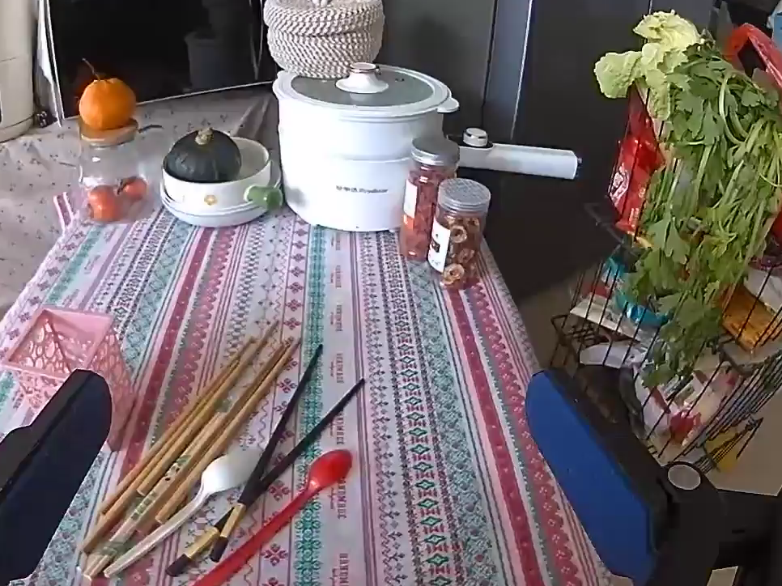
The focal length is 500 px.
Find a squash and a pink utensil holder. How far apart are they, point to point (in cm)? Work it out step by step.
Squash: pixel (206, 155), depth ≈ 63.6 cm
Pink utensil holder: pixel (63, 341), depth ≈ 39.3 cm
Offset across the image ≈ 21.1 cm
Depth offset = 63.6 − 39.3 = 24.3 cm
Total distance = √(offset across the image² + depth offset²) = √(21.1² + 24.3²) = 32.2 cm
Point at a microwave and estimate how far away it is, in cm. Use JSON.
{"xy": [166, 17], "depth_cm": 70.1}
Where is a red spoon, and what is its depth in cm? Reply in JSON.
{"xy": [333, 466], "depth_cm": 36.3}
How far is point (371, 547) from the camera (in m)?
0.305
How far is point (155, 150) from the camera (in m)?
0.705
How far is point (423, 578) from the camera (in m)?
0.278
